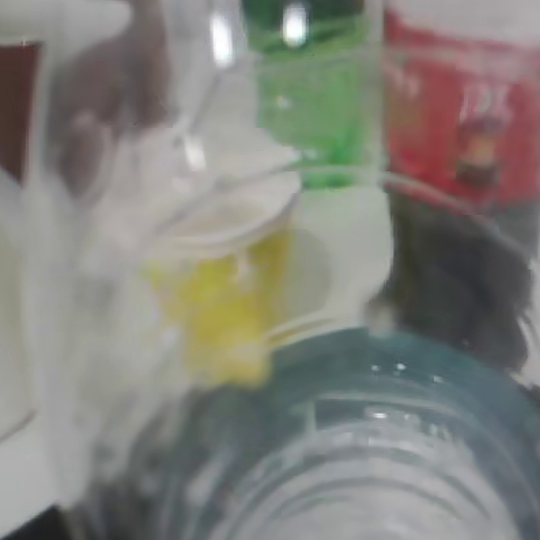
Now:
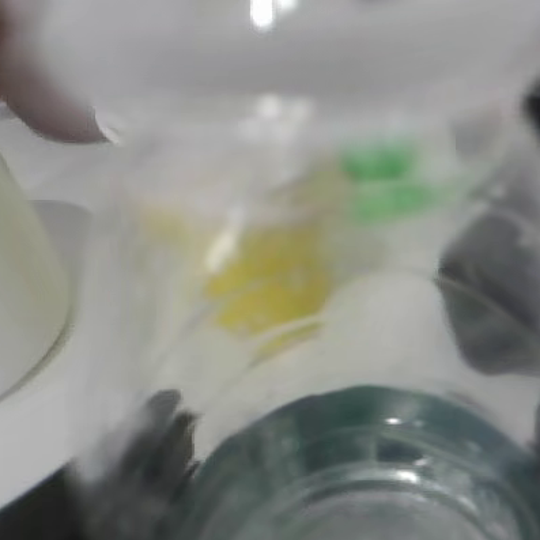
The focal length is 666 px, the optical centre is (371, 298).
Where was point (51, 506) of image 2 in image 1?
on the gripper
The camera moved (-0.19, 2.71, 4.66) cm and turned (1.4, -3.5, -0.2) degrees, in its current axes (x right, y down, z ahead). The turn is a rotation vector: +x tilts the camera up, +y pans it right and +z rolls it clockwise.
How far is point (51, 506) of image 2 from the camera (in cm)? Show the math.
Match in image 1: it moves with the camera, so can't triangulate
Depth: about 8.2 cm
